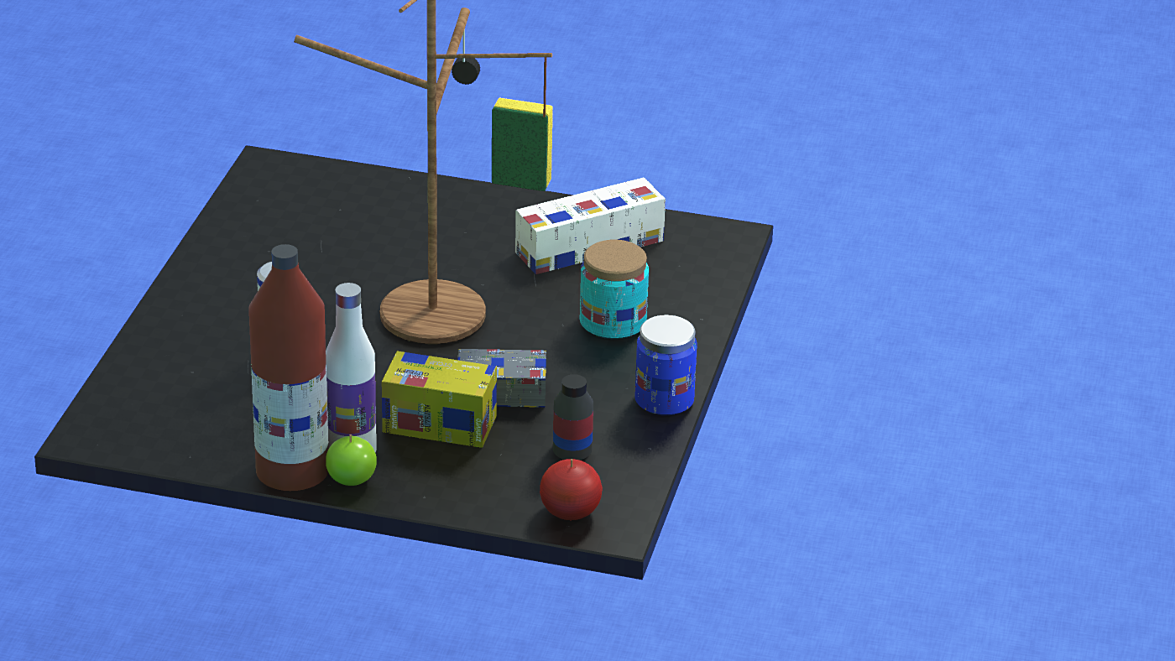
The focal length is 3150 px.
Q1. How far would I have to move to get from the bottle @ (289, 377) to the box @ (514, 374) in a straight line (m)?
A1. approximately 0.34 metres

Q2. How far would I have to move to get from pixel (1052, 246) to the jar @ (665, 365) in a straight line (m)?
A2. approximately 2.07 metres

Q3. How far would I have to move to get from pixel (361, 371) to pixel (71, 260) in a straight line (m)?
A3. approximately 2.04 metres

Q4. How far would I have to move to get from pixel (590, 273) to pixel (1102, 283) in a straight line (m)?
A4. approximately 1.91 metres

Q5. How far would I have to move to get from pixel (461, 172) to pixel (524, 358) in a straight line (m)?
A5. approximately 2.05 metres

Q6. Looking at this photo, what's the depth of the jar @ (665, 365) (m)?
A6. approximately 3.85 metres

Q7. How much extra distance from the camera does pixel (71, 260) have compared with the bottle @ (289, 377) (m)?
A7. approximately 1.99 metres

